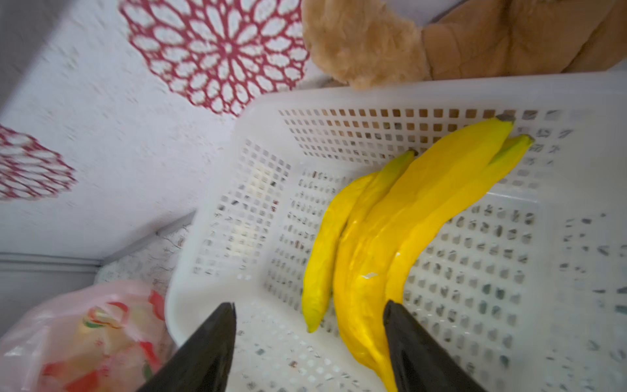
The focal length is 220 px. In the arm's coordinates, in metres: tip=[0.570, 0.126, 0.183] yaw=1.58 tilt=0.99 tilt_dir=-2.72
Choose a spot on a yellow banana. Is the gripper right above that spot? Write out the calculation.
Yellow banana: at (318, 272)
Going straight down, the gripper lands at: (395, 304)
Offset right in the image ≈ -0.069 m
Offset up in the image ≈ 0.028 m
Image right, in the arm's axes = (cos(yaw), sin(yaw)) = (cos(1.58), sin(1.58)) = (-0.009, 1.000)
Image up, in the arm's axes = (-sin(yaw), cos(yaw)) = (-1.000, -0.009)
Move = offset right * image right + offset up * image up = -0.069 * (-0.009, 1.000) + 0.028 * (-1.000, -0.009) = (-0.027, -0.069) m
New position = tip + move = (0.570, 0.126) + (-0.027, -0.069) = (0.543, 0.057) m
Distance to move = sqrt((-0.027)^2 + (-0.069)^2) = 0.074 m
Lined up (within 0.02 m)? 0.074 >= 0.02, so no
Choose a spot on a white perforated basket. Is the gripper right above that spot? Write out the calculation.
White perforated basket: at (517, 286)
Going straight down, the gripper lands at: (395, 304)
Offset right in the image ≈ 0.100 m
Offset up in the image ≈ 0.016 m
Image right, in the arm's axes = (cos(yaw), sin(yaw)) = (cos(1.58), sin(1.58)) = (-0.009, 1.000)
Image up, in the arm's axes = (-sin(yaw), cos(yaw)) = (-1.000, -0.009)
Move = offset right * image right + offset up * image up = 0.100 * (-0.009, 1.000) + 0.016 * (-1.000, -0.009) = (-0.017, 0.100) m
New position = tip + move = (0.570, 0.126) + (-0.017, 0.100) = (0.553, 0.226) m
Distance to move = sqrt((-0.017)^2 + 0.100^2) = 0.101 m
Lined up (within 0.02 m)? 0.101 >= 0.02, so no
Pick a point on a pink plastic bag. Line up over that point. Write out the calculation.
Pink plastic bag: at (83, 343)
Going straight down, the gripper lands at: (395, 304)
Offset right in the image ≈ -0.433 m
Offset up in the image ≈ -0.061 m
Image right, in the arm's axes = (cos(yaw), sin(yaw)) = (cos(1.58), sin(1.58)) = (-0.009, 1.000)
Image up, in the arm's axes = (-sin(yaw), cos(yaw)) = (-1.000, -0.009)
Move = offset right * image right + offset up * image up = -0.433 * (-0.009, 1.000) + (-0.061) * (-1.000, -0.009) = (0.065, -0.432) m
New position = tip + move = (0.570, 0.126) + (0.065, -0.432) = (0.635, -0.306) m
Distance to move = sqrt(0.065^2 + (-0.432)^2) = 0.437 m
Lined up before the move (within 0.02 m)? 0.437 >= 0.02, so no
